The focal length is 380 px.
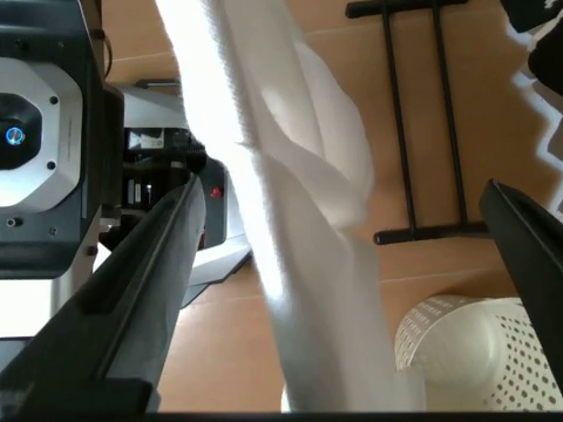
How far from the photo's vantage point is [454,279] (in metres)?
1.143

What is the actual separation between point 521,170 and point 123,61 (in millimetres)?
1352

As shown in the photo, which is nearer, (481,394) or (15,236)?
(15,236)

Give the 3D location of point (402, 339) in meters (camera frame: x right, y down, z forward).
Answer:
(0.335, 0.353, 1.004)

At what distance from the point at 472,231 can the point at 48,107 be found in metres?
1.111

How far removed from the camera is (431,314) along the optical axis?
2.981ft

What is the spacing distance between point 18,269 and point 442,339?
109.0 cm

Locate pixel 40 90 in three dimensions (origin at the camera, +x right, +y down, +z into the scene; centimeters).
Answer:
(-22.7, -11.4, 37.7)

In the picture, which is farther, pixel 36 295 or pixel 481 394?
pixel 481 394

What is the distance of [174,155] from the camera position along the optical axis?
102.7 cm

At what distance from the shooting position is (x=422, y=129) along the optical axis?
117.4 centimetres

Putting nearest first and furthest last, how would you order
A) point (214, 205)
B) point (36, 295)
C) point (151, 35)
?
point (36, 295), point (214, 205), point (151, 35)

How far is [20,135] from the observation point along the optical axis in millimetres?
386

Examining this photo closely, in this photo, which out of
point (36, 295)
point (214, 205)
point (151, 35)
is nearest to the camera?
point (36, 295)

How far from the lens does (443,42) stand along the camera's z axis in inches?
46.41

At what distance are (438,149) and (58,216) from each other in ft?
3.541

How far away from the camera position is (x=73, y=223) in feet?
1.299

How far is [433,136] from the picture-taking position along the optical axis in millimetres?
1170

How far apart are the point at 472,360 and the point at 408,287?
0.948ft

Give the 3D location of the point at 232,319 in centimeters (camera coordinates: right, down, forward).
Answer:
(-15.3, 35.2, 124.0)

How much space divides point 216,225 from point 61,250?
61.1 cm

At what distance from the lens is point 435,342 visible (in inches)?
43.37
